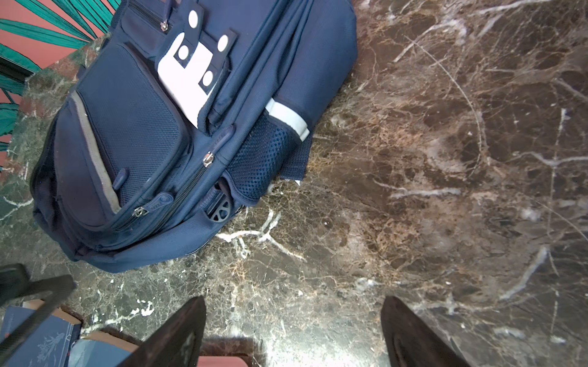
<question>To push the navy book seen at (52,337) out of the shot without it ever being centred, should the camera turn right or left?</question>
<answer>Right.</answer>
<question>If a grasp were aimed at the exact centre of this view, on which side of the bag seen at (194,106) would the gripper close, right or left?</question>
<answer>Right.</answer>
<question>To look directly at the bag seen at (194,106), should a person sharing the camera's viewpoint turn left or right?</question>
<answer>Left.</answer>
